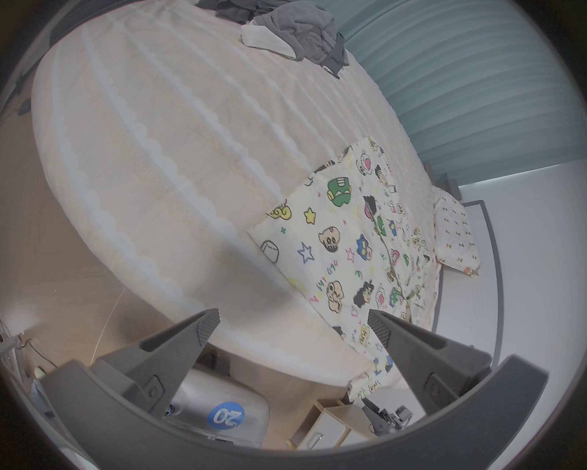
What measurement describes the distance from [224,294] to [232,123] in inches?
7.85

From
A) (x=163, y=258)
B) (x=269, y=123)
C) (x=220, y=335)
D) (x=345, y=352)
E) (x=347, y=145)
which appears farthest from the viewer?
(x=347, y=145)

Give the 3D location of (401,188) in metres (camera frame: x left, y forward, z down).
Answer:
(-0.377, 0.471, -0.162)

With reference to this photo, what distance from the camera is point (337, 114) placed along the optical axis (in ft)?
1.031

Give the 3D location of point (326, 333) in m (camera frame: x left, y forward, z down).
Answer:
(-0.049, 0.205, 0.142)

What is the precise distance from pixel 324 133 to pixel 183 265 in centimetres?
31.0

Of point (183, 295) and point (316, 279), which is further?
point (316, 279)

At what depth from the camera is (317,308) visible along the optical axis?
0.652 feet

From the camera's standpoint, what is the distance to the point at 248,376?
0.149m

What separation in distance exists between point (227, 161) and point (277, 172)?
6.5cm

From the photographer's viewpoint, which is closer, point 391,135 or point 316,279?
point 316,279

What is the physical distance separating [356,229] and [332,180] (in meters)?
0.101

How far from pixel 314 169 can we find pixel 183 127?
0.611 ft

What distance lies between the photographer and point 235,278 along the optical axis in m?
0.150

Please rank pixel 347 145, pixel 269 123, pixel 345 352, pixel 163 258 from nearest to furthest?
pixel 163 258 → pixel 269 123 → pixel 345 352 → pixel 347 145

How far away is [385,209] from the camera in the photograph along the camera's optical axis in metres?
0.349

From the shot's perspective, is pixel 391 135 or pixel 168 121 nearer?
pixel 168 121

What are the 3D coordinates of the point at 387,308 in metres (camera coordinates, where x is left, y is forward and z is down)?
(-0.222, 0.316, 0.172)

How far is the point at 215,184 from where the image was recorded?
14.8 cm

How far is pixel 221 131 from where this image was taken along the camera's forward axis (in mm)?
157

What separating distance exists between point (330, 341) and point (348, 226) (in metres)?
0.189

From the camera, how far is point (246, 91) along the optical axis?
18.2 centimetres

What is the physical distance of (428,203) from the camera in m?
0.774
